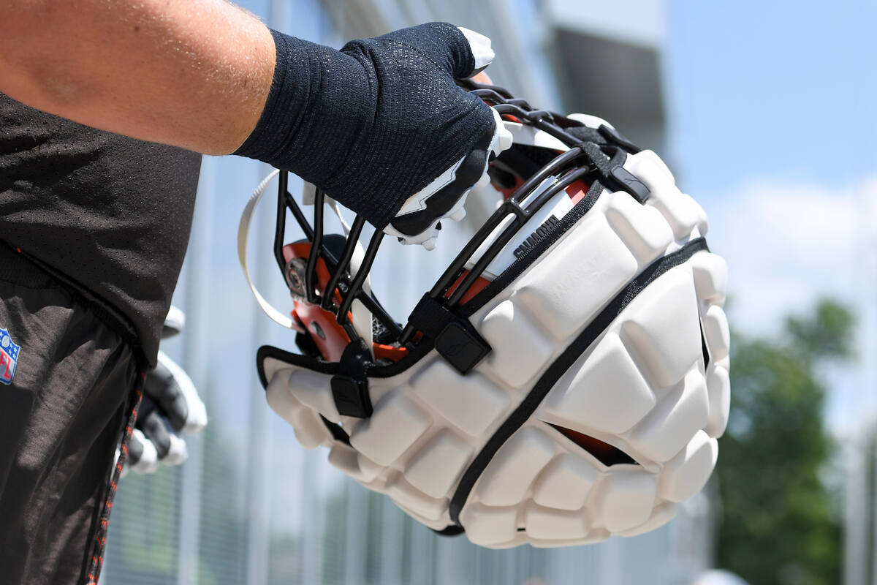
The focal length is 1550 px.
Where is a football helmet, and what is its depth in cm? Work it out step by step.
Position in the image: (519, 347)
Edge pixels: (267, 393), (723, 312)
Apparent size = sqrt((723 - 267)**2 + (393 - 312)**2) = 463 px
Real size ~ 32.2 cm
Depth = focal length * real size / apparent size = 1550 * 32.2 / 463 = 107.8 cm
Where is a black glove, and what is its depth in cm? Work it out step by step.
Position in the image: (382, 123)
Edge pixels: (267, 107), (509, 144)
Apparent size = sqrt((509 - 267)**2 + (144 - 107)**2) = 245 px
Real size ~ 14.9 cm
Depth = focal length * real size / apparent size = 1550 * 14.9 / 245 = 94.3 cm
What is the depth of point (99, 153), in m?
1.031
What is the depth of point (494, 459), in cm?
107.5
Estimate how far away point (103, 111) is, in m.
0.880
